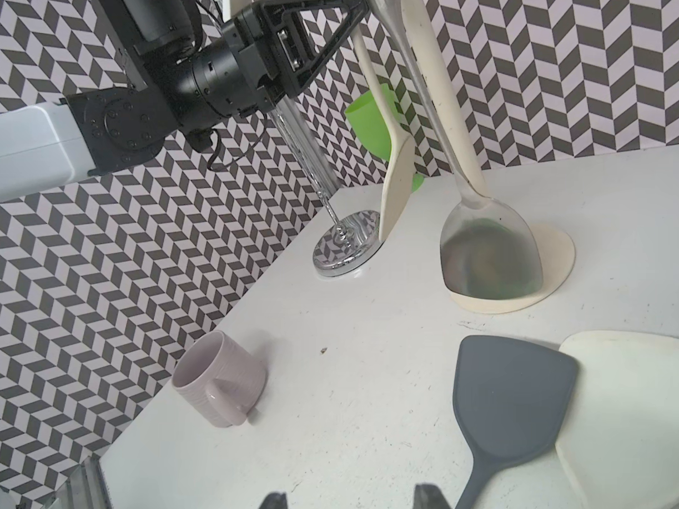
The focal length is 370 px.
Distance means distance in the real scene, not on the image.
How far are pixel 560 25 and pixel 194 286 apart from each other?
0.684 m

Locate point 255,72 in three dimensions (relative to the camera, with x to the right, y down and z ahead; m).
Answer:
(-0.070, -0.138, 0.316)

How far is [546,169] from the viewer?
540 millimetres

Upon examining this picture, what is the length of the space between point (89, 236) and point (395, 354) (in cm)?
54.9

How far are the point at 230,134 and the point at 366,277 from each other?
1.443 feet

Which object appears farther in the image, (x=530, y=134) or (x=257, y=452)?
(x=530, y=134)

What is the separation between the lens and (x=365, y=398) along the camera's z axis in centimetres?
39.4

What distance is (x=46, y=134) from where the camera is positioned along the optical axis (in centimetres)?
30.9

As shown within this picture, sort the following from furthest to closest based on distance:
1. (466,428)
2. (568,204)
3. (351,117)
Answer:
(351,117) → (568,204) → (466,428)

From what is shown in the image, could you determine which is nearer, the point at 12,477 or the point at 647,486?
the point at 647,486

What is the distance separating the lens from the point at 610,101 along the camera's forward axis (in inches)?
18.52

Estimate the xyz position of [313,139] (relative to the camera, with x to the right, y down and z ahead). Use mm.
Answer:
(-60, -241, 874)

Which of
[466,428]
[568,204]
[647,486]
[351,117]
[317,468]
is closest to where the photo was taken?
[647,486]

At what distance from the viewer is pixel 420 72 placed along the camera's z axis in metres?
0.300

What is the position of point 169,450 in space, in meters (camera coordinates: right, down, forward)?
(-0.237, 0.258, 0.487)

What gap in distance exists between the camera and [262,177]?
2.736 feet

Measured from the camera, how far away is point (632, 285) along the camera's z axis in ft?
1.149

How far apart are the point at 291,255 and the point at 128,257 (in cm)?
30.6

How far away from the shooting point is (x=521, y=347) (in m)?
0.304

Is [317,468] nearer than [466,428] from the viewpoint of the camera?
No

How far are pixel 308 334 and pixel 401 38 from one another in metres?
0.361

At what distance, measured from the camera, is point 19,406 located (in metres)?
0.560

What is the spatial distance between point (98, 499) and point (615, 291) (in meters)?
0.681
